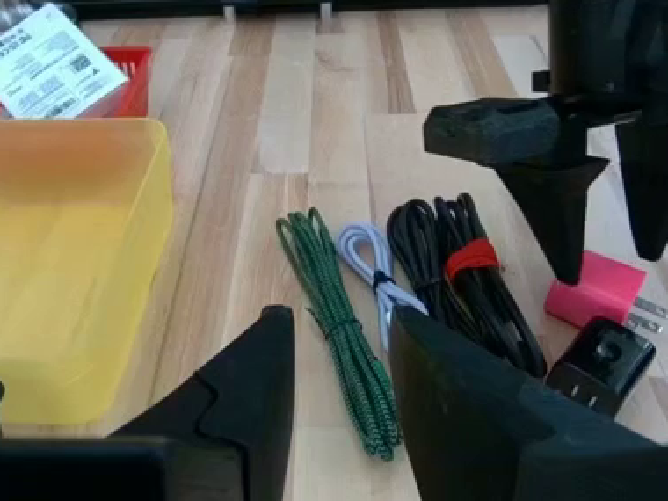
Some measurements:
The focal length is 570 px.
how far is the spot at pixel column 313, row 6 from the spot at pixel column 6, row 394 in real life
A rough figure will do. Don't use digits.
Five hundred twenty-one millimetres.
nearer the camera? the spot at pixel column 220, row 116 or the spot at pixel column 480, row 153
The spot at pixel column 480, row 153.
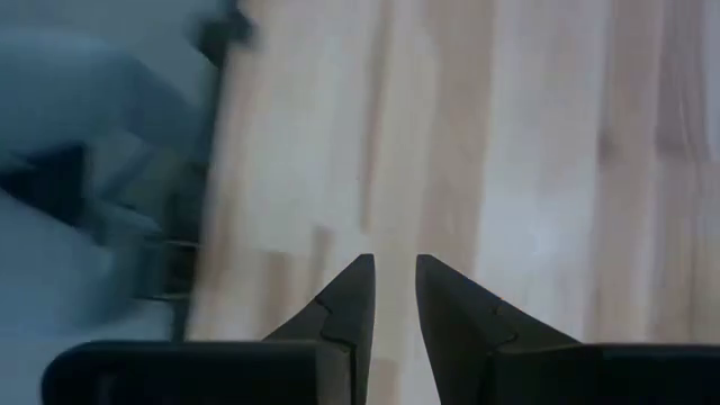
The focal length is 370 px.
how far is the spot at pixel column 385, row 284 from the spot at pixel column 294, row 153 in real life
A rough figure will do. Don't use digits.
One hundred thirty-one millimetres.
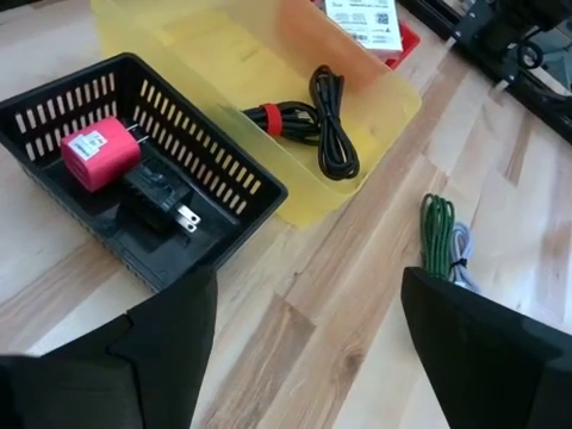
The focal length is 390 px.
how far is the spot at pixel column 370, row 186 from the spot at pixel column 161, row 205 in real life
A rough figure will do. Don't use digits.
Two hundred fifteen millimetres.
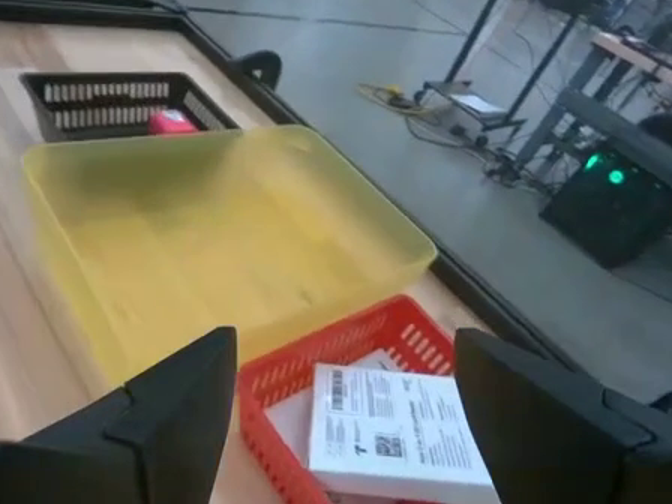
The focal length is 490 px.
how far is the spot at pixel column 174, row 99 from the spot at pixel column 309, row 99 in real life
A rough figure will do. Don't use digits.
Two thousand four hundred ninety-eight millimetres.
